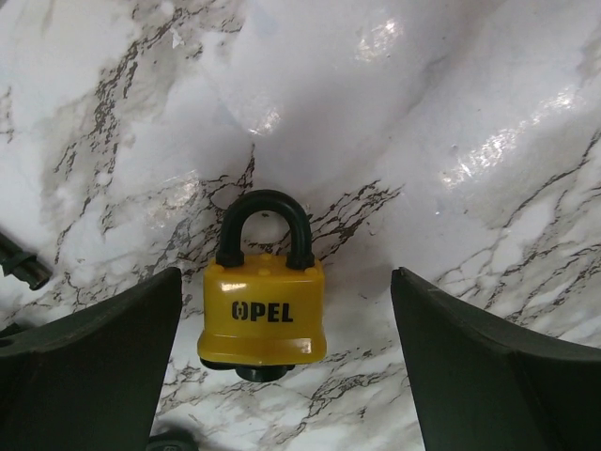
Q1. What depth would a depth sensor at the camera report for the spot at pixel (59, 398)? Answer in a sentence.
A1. Seen from the camera, the spot at pixel (59, 398) lies at a depth of 73 millimetres.

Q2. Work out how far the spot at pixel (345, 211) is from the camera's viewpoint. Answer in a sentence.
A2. Looking through the camera, the spot at pixel (345, 211) is about 146 millimetres away.

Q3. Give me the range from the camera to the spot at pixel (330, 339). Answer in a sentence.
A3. By my estimate, the spot at pixel (330, 339) is 167 millimetres from the camera.

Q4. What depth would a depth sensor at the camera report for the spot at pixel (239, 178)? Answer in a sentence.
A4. The spot at pixel (239, 178) is at a depth of 142 millimetres.

